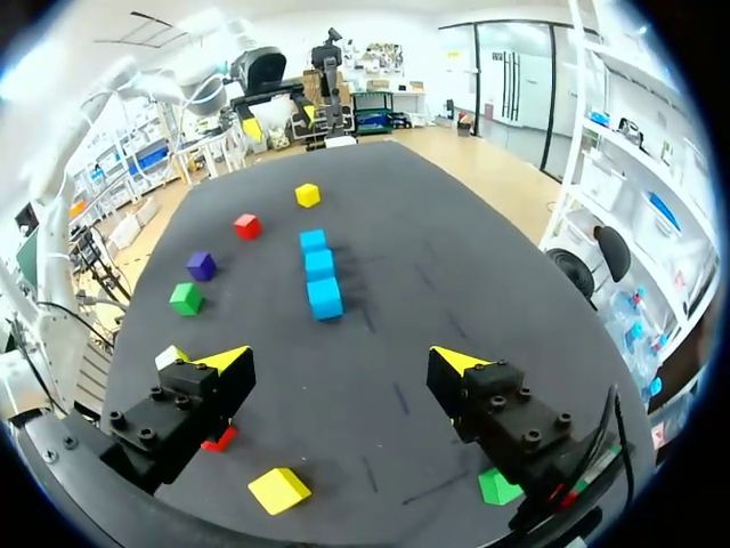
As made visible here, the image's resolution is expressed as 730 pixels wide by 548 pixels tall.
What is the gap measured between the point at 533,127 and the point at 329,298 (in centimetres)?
403.8

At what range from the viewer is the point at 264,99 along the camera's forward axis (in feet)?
1.073

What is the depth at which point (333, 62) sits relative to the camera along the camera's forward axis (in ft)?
5.754

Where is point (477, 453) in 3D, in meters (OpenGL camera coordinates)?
(0.105, -0.154, -0.131)

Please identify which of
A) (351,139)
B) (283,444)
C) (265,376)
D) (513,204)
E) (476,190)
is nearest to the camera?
(283,444)

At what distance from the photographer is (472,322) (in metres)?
0.226

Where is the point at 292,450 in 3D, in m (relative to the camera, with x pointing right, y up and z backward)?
(-0.047, -0.152, -0.152)

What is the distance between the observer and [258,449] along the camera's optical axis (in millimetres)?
151

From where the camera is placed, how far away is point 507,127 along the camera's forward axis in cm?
283.7

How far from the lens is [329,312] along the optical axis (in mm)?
243

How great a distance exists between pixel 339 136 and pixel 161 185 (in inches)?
146.66

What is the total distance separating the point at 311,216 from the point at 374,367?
0.908 feet

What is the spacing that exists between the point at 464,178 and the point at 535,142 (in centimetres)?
182.3

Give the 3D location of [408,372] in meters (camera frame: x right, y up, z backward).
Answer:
(0.053, -0.096, -0.198)

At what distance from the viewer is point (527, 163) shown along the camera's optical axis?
2.623 m

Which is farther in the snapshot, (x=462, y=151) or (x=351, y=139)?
(x=462, y=151)

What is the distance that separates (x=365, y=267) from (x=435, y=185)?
0.901 feet

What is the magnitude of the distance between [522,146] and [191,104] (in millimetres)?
4113

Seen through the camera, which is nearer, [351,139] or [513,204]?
[513,204]

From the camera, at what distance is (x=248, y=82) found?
11.21 inches

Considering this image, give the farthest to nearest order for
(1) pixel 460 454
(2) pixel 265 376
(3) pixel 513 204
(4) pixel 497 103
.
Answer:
(4) pixel 497 103 > (3) pixel 513 204 > (2) pixel 265 376 > (1) pixel 460 454

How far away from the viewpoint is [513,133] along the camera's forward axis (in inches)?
108.25
